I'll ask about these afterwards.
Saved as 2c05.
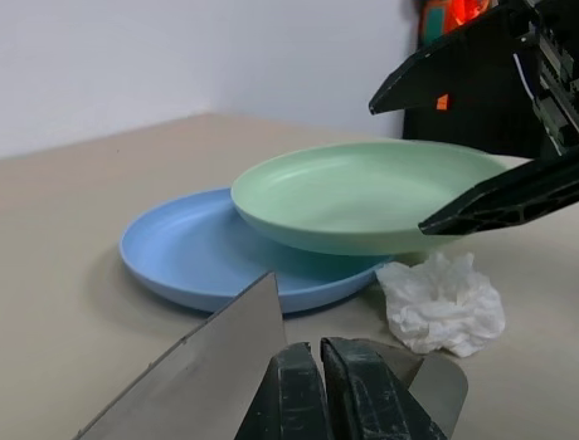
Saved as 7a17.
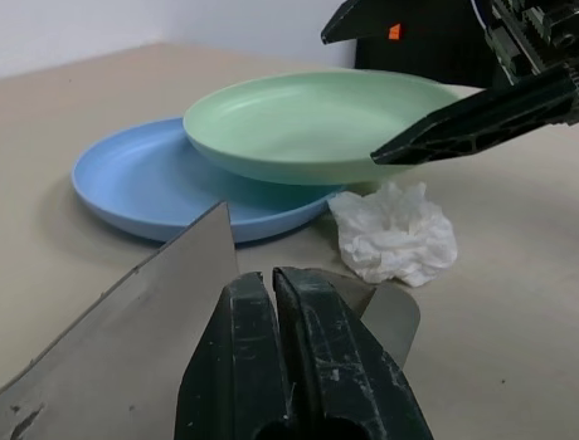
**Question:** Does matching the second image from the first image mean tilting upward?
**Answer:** no

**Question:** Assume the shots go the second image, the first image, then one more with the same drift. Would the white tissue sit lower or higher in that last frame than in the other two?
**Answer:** lower

